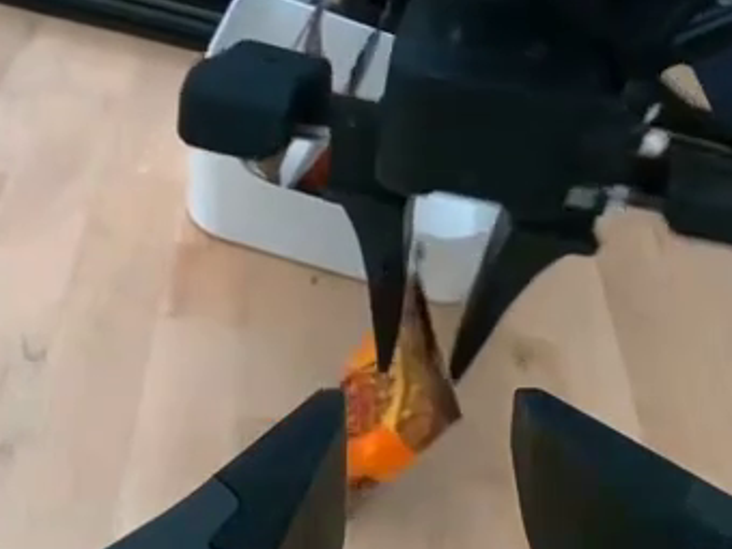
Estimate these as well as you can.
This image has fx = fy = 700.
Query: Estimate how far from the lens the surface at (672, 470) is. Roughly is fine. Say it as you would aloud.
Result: eight centimetres
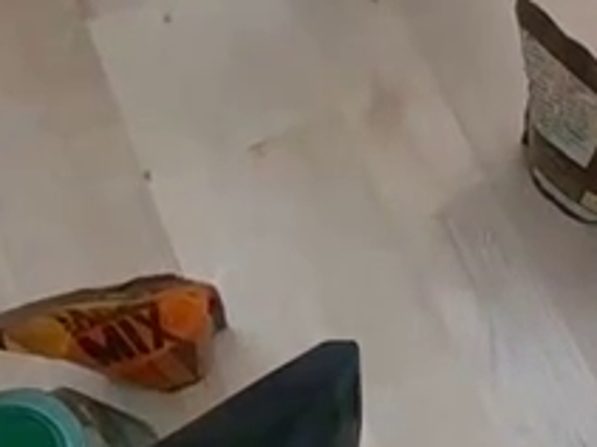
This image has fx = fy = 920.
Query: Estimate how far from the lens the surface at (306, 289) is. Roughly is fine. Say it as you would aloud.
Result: forty-one centimetres
